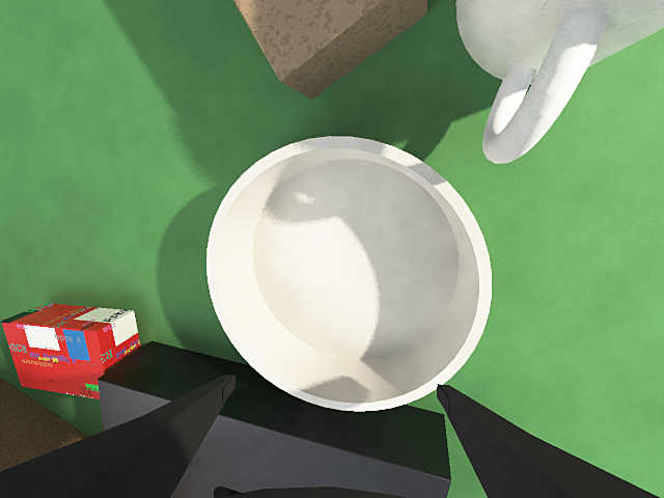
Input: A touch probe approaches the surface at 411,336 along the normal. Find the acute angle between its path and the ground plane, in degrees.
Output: 90
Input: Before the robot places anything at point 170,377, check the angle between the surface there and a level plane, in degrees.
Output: 90
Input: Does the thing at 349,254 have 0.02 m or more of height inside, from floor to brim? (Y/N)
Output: Y
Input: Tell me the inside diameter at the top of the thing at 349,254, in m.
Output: 0.12
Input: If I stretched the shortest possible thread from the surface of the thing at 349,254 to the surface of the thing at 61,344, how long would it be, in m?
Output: 0.10
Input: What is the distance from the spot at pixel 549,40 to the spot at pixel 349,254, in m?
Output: 0.12
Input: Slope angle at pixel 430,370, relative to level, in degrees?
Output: 83
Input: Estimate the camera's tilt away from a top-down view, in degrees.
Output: 20
